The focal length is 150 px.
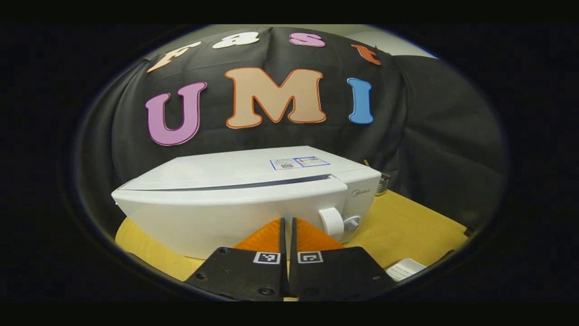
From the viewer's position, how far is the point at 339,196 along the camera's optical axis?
157 millimetres

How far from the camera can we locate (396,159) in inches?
28.74

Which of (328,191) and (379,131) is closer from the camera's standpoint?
(328,191)

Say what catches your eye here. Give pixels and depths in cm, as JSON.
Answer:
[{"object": "white microwave oven", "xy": [253, 167], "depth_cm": 22.1}, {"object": "round knob", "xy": [352, 224], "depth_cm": 19.9}]

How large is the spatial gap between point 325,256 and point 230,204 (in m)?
0.10

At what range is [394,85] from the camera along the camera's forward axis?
549 millimetres

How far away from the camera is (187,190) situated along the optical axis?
5.63 inches

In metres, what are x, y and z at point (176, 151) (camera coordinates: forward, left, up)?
(0.414, 0.424, 0.057)

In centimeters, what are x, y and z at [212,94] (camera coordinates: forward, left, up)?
(38.6, 26.5, 27.5)

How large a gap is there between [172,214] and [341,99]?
2.165ft

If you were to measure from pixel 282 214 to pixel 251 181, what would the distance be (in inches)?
2.34

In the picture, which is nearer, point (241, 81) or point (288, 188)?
point (288, 188)

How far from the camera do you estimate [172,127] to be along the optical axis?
38.2cm

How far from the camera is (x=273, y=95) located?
442 millimetres

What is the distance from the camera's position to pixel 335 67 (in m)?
0.48

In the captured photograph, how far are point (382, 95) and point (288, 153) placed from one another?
676 mm

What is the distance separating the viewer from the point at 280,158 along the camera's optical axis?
276mm

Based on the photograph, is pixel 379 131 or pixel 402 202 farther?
pixel 379 131
